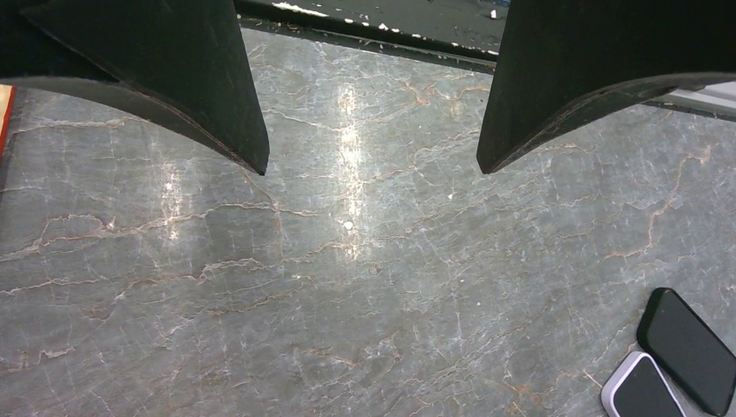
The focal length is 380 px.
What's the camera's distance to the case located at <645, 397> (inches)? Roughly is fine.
15

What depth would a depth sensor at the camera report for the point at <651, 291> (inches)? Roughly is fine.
16

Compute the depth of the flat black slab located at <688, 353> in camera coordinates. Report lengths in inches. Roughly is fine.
16

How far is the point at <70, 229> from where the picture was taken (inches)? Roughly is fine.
9

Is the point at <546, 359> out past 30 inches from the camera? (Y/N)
N

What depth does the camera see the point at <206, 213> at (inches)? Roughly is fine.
10

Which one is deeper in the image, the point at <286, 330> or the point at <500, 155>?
point at <286, 330>

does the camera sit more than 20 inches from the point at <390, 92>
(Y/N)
N

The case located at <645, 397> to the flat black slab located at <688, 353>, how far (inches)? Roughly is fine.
3

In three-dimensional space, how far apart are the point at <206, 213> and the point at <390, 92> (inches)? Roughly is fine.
7

